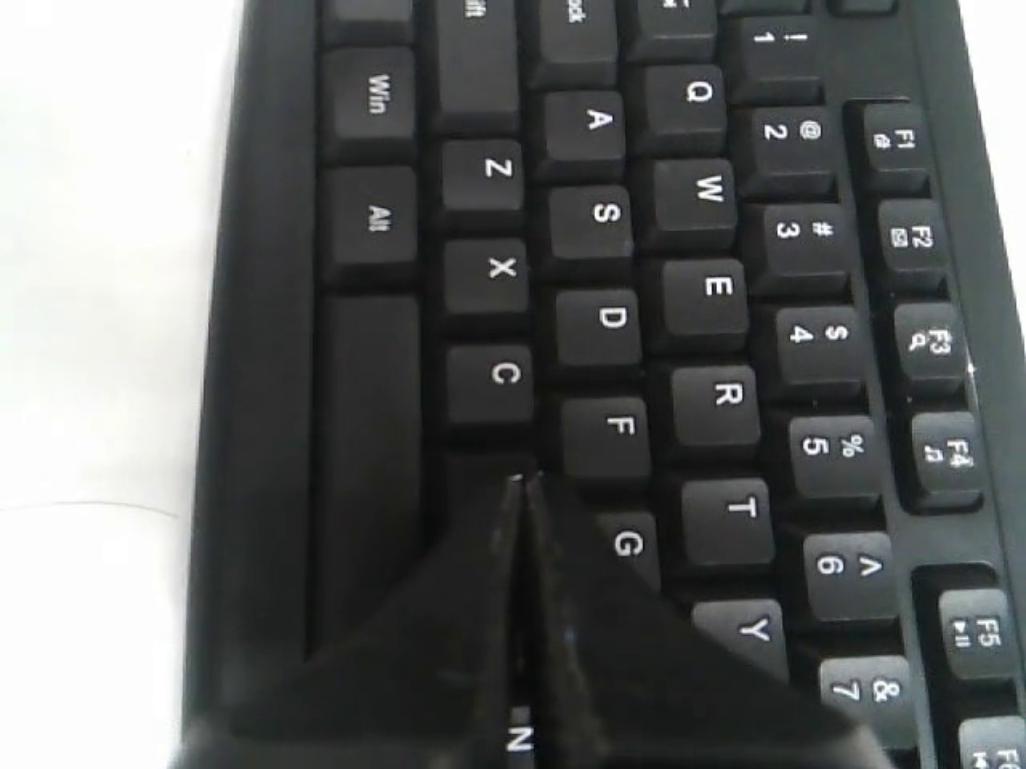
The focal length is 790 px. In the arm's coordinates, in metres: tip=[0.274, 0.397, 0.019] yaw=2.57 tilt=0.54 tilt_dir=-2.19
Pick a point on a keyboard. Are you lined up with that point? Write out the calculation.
Keyboard: at (706, 287)
Where the gripper would land: (519, 570)
Error right in the image ≈ 0.031 m
Error up in the image ≈ 0.047 m
Image right, in the arm's axes = (cos(yaw), sin(yaw)) = (cos(2.57), sin(2.57)) = (-0.841, 0.541)
Image up, in the arm's axes = (-sin(yaw), cos(yaw)) = (-0.541, -0.841)
Move = error right × image right + error up × image up = 0.031 × (-0.841, 0.541) + 0.047 × (-0.541, -0.841) = (-0.051, -0.023) m
Goal = tip + move = (0.274, 0.397) + (-0.051, -0.023) = (0.223, 0.374) m
Distance to move = √((-0.051)² + (-0.023)²) = 0.056 m
Lined up (within 0.02 m)? 0.056 ≥ 0.02, so no
